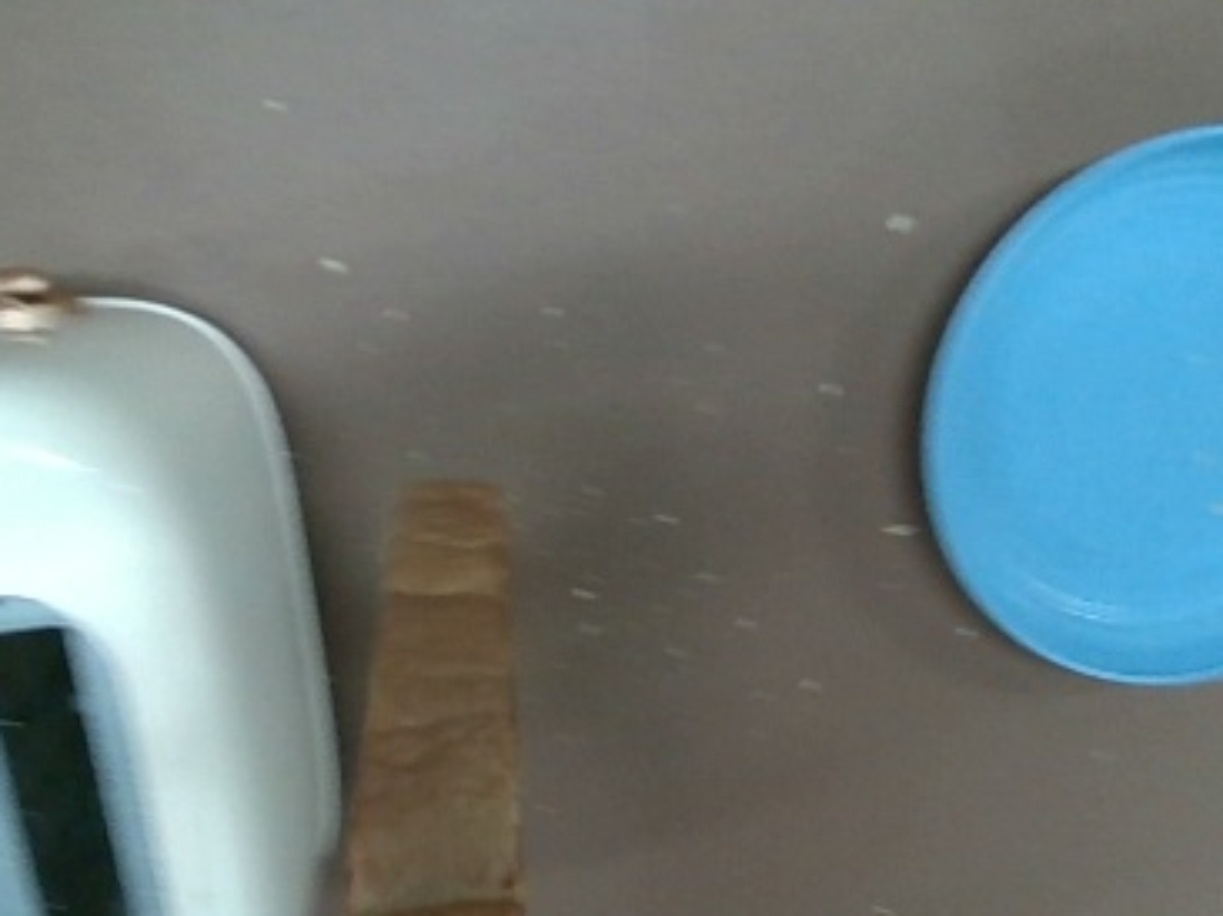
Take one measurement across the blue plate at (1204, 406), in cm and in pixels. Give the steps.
Physical size ≈ 19.8 cm
Opposite edges: (1202, 128), (1202, 676)
Size in pixels = 676 - 128 = 548 px
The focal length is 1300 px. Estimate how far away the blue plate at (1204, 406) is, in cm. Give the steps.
Depth = focal length * physical size / size in pixels = 1300 * 19.8 / 548 = 47.0 cm
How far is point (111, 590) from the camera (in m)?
0.30
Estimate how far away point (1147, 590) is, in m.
0.49
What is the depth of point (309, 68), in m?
0.42
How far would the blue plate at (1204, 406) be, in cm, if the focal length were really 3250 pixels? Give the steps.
Depth = focal length * physical size / size in pixels = 3250 * 19.8 / 548 = 117.4 cm
